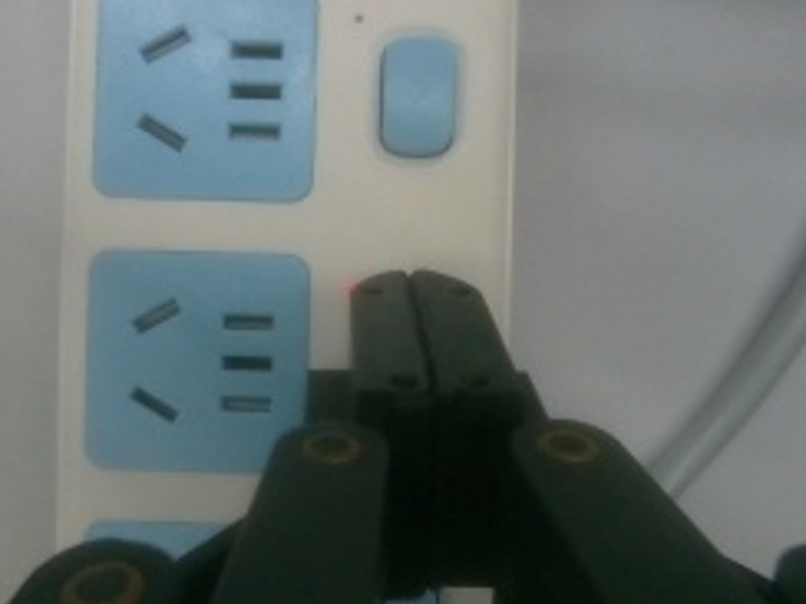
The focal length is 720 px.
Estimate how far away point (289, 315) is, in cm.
11.2
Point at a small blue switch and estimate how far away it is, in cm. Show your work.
Location: (421, 57)
Edge pixels: (419, 37), (419, 156)
Span in the image = 156 - 37 = 119 px
Actual span ≈ 1.9 cm
Distance from the camera = focal length × actual span / span in the image = 720 × 1.9 / 119 = 11.5 cm
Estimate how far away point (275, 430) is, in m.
0.11
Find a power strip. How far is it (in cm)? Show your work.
Location: (295, 37)
Edge pixels: (66, 219), (506, 231)
Span in the image = √((506 - 66)² + (231 - 219)²) = 440 px
Actual span ≈ 6.9 cm
Distance from the camera = focal length × actual span / span in the image = 720 × 6.9 / 440 = 11.3 cm
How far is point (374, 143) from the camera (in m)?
0.11
